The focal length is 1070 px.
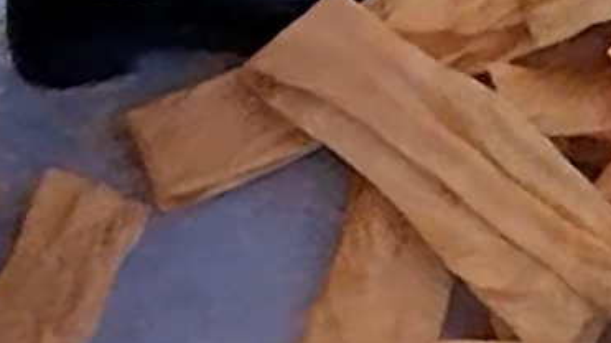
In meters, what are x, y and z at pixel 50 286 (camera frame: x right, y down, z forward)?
(-0.149, 0.067, 0.641)

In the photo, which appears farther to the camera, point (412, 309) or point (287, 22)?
point (287, 22)

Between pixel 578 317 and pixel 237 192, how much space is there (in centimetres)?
22.3

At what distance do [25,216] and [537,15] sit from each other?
33.4cm

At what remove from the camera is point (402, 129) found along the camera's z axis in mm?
638

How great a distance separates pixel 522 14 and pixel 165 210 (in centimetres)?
25.2

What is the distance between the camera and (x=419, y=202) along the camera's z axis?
621 millimetres

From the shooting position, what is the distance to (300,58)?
0.666 metres

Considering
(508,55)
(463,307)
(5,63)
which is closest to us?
(463,307)

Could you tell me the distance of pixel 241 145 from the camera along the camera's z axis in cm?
66.5

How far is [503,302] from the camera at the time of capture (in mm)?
586

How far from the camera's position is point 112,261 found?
65.0 centimetres

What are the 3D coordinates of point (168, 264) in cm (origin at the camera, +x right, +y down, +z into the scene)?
(-8.3, 5.7, 66.5)

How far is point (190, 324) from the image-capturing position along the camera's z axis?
2.120ft

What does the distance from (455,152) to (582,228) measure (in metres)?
0.086

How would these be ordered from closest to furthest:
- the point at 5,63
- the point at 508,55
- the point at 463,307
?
the point at 463,307
the point at 508,55
the point at 5,63

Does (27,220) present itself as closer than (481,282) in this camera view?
No

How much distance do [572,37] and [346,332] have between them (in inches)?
8.83

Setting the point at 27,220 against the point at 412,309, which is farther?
the point at 27,220

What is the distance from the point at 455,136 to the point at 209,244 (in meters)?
0.166

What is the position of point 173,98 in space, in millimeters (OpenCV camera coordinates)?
(-83, -46, 679)

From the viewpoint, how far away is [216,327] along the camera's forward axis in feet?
2.107

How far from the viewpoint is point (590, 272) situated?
589mm
